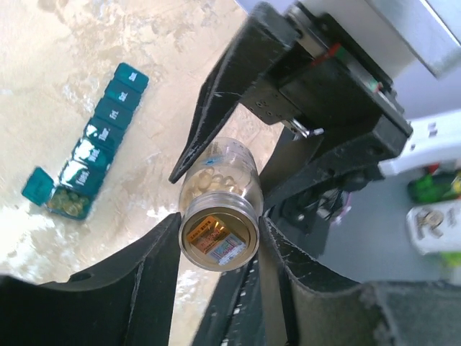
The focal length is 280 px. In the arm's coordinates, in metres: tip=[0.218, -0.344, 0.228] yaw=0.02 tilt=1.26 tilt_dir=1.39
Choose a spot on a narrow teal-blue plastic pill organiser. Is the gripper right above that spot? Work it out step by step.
Narrow teal-blue plastic pill organiser: pixel (97, 140)
Going straight down, the gripper lands at: (219, 221)
Offset right in the image ≈ -0.053 m
Offset up in the image ≈ 0.116 m
Image right, in the arm's axes = (cos(yaw), sin(yaw)) = (cos(0.02), sin(0.02)) = (1.000, 0.020)
Image up, in the arm's axes = (-sin(yaw), cos(yaw)) = (-0.020, 1.000)
Move = offset right · image right + offset up · image up = -0.053 · (1.000, 0.020) + 0.116 · (-0.020, 1.000) = (-0.055, 0.115) m
Goal = tip + move = (0.218, -0.344) + (-0.055, 0.115) = (0.163, -0.229) m
Distance to move = √((-0.055)² + 0.115²) = 0.127 m
Lined up (within 0.02 m)? 0.127 ≥ 0.02, so no
